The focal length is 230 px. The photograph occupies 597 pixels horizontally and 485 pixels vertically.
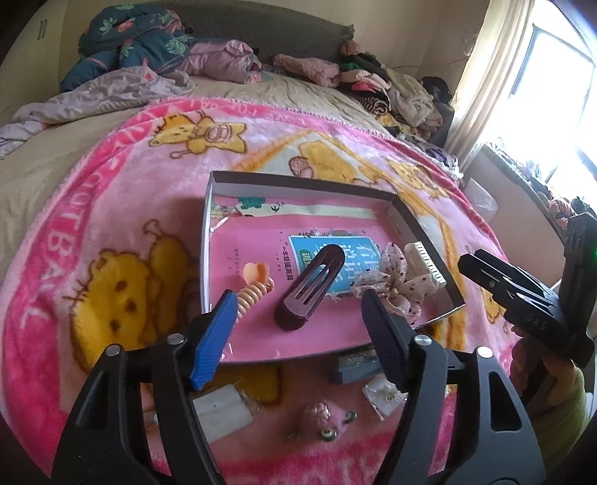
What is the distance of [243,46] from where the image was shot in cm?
83.7

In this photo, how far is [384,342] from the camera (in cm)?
8.1

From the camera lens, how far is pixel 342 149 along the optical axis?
1.812ft

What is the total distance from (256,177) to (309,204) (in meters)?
0.09

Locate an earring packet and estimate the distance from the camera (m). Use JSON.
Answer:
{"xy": [384, 396], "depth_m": 0.169}

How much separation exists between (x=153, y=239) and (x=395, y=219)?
361 millimetres

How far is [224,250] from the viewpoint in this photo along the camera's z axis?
0.23m

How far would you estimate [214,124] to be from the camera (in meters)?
0.45

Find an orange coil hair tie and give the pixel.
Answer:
(252, 293)

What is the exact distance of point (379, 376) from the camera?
18.7 centimetres

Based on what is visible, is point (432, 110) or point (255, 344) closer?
point (255, 344)

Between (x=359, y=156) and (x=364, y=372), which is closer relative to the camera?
(x=364, y=372)

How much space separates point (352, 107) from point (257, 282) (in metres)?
1.17

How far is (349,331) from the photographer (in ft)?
0.70

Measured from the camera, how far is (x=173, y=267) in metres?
0.20

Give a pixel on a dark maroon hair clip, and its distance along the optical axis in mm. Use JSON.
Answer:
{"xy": [312, 285], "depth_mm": 228}

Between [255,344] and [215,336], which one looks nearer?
[215,336]

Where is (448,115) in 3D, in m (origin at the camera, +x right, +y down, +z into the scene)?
(1.275, -1.044, 1.436)

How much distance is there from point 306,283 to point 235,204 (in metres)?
0.14

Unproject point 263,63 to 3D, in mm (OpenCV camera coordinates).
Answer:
(-276, -1394, 1441)

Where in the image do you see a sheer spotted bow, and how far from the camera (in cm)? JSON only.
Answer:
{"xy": [388, 284], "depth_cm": 24.0}

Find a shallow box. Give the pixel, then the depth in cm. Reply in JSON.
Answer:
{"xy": [299, 187], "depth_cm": 32.1}
